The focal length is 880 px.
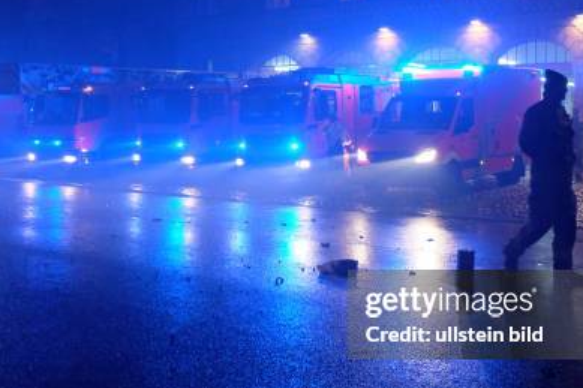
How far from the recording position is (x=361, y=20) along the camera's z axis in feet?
107

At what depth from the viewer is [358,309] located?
803 cm

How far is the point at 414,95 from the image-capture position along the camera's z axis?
20366 mm

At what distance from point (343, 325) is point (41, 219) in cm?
882

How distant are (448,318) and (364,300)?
106cm

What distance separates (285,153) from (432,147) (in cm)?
634

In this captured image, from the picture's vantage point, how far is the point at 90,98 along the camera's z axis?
28733 millimetres

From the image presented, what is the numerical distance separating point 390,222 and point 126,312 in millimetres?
7128

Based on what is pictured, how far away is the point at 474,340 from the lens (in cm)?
688

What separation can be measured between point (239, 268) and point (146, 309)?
215 cm

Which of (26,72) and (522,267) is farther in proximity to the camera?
(26,72)

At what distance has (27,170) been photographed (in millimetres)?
27628

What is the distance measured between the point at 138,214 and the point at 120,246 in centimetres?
382

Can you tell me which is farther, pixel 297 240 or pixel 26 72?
pixel 26 72

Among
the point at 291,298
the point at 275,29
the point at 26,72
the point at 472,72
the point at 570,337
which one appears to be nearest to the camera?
the point at 570,337

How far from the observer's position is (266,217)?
1499cm

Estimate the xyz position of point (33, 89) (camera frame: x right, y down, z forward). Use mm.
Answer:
(-8178, -3328, 27689)

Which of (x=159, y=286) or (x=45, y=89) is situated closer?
(x=159, y=286)

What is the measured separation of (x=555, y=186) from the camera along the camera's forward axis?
8.54m

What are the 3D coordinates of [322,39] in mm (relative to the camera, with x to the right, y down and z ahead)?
(1193, -5877, 33622)

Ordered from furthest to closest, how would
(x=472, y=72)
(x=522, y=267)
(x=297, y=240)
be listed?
(x=472, y=72)
(x=297, y=240)
(x=522, y=267)

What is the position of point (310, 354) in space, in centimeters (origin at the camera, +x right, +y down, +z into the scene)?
(14, 119, 651)

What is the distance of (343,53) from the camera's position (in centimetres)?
3313
